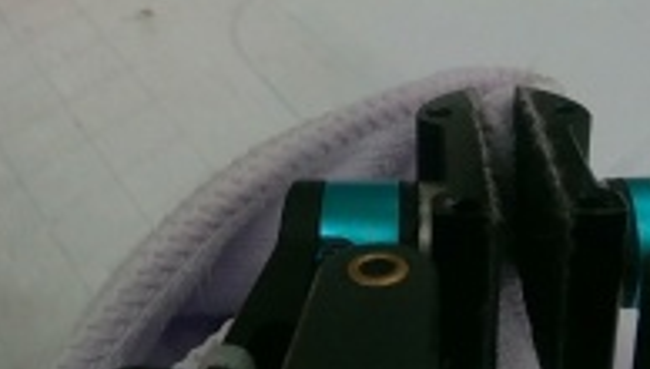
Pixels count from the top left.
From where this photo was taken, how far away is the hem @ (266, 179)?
It's 3.8 in away.
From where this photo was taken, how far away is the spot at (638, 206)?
It's 3.1 in away.
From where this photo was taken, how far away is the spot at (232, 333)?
It's 2.8 in away.
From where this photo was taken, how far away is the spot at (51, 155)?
It's 9.6 in away.
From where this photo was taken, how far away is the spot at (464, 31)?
It's 9.8 in away.
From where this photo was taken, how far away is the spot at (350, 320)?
It's 2.5 in away.
